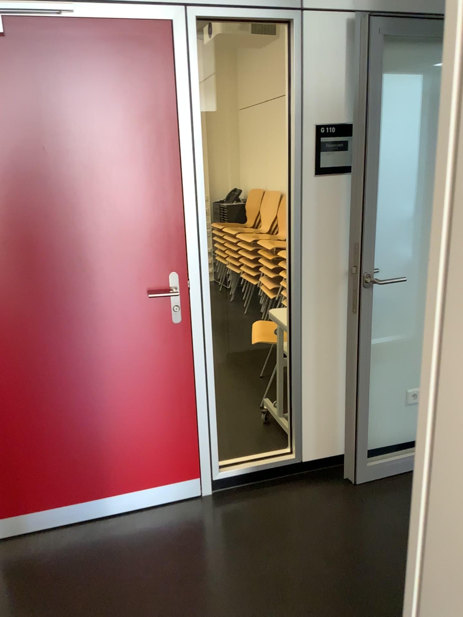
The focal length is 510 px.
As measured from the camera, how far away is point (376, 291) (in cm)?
249

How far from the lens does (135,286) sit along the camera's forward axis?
7.05 ft

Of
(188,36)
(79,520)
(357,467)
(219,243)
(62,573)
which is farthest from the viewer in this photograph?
(219,243)

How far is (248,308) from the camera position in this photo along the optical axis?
4.76 m

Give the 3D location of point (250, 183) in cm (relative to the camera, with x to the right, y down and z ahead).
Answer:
(15, -89, 385)

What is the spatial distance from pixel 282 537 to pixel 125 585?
2.19 feet

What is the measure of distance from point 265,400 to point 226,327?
1471mm

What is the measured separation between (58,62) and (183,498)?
6.38ft

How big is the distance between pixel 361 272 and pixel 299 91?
0.85 meters

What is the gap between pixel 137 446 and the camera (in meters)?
2.34

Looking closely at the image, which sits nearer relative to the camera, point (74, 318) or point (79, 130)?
point (79, 130)

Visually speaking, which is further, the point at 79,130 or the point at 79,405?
the point at 79,405

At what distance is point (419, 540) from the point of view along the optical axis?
2.81 feet

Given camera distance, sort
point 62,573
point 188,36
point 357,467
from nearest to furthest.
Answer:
point 188,36 → point 62,573 → point 357,467

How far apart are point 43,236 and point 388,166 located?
1526 millimetres

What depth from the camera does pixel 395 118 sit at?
2289 mm

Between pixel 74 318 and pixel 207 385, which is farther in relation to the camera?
pixel 207 385

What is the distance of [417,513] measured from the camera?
86cm

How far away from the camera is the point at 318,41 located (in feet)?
6.86

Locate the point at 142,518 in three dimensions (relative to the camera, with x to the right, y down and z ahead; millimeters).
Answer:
(-405, 994, 2355)

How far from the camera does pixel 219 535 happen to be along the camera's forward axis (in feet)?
7.32

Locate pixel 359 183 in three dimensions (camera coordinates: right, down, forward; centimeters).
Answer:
(56, -52, 224)

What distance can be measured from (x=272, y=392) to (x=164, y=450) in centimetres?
102
